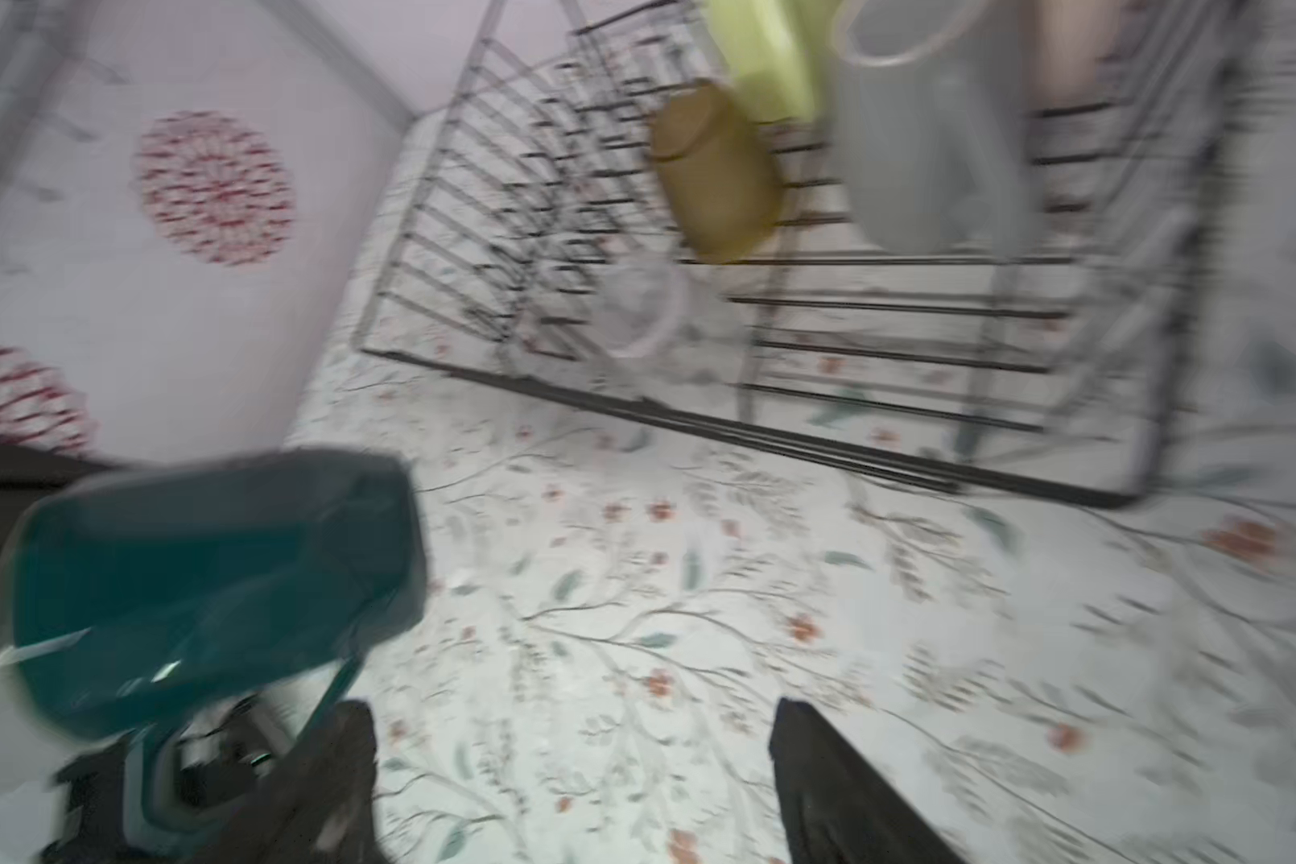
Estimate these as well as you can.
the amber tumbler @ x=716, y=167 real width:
6.1 cm
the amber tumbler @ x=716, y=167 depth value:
29.6 cm
